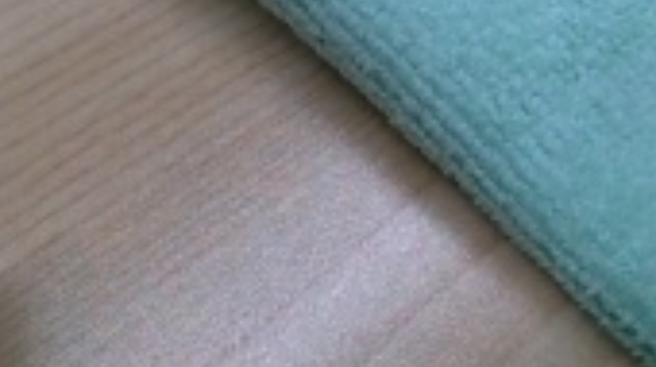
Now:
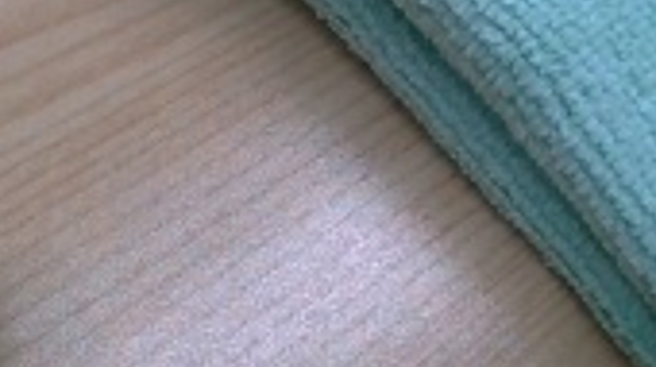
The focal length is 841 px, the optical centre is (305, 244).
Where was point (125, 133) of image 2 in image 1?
out of view
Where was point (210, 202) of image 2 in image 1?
[30, 49]
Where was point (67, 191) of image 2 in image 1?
out of view
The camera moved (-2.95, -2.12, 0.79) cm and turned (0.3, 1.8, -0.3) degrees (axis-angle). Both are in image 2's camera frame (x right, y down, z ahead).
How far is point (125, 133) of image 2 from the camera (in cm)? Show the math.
Match in image 1: out of view, so can't triangulate
Depth ~ 11.0 cm
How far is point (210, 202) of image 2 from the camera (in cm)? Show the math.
Match in image 1: (30, 49)
Lens distortion: small
Corrected for the turn = (30, 49) rotated by (-0.3, -1.8, 0.3) degrees = (2, 50)
Parallax in x = 2 - 210 = -208 px
Pixels from centre = 2 - 305 = -303 px
Depth = (focal length * move right - pixels from centre * move ahead) / parallax = (841 * (-2.95) - (-303) * 0.79) / (-208) = (-2480.95 - (-239.37)) / (-208) = -2241.58 / (-208) = 10.8 cm
